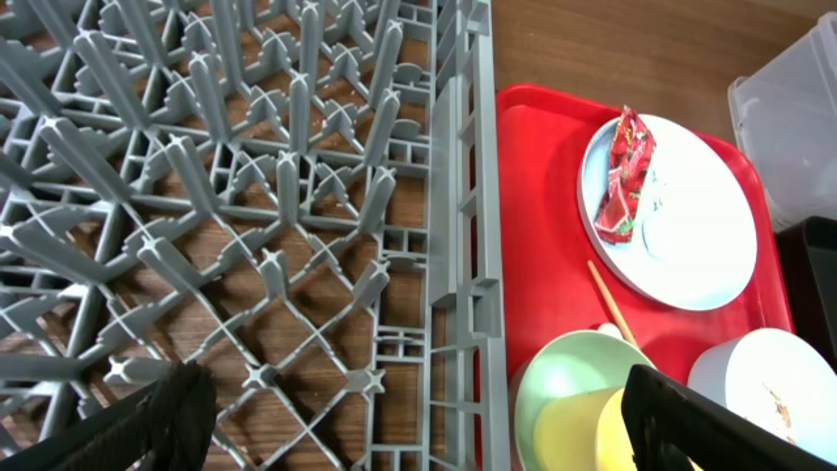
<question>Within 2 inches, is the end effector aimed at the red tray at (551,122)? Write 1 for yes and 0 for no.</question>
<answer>0</answer>
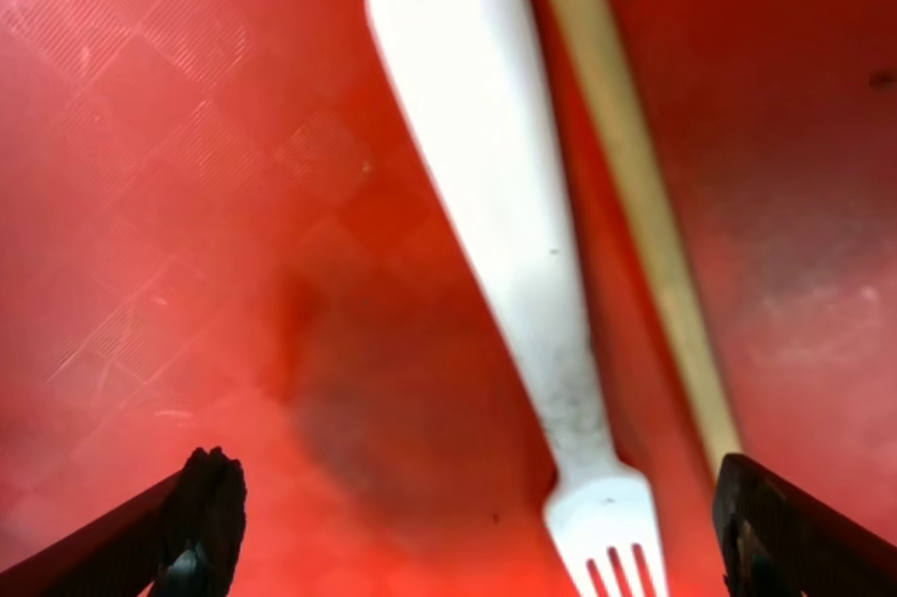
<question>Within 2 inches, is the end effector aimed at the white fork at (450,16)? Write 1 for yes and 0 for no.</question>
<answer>0</answer>
